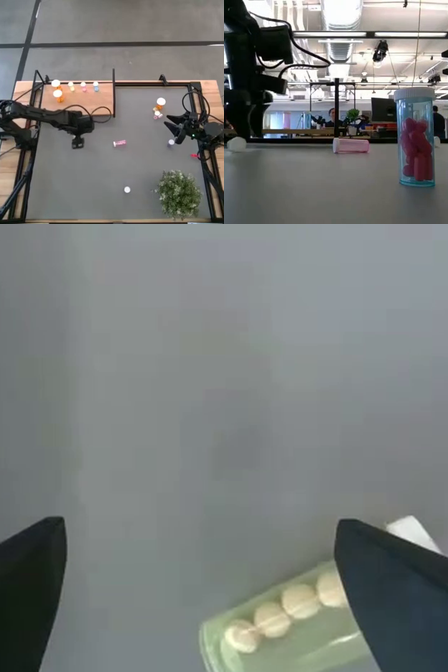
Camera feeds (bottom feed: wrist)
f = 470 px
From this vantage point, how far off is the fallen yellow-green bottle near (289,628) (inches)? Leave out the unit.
5.4
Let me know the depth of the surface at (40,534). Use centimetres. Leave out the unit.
9.0
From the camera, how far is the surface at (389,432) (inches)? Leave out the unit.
5.0
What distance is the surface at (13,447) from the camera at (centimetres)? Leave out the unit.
13.0
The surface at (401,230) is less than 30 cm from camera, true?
yep
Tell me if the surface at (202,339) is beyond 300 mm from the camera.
nope
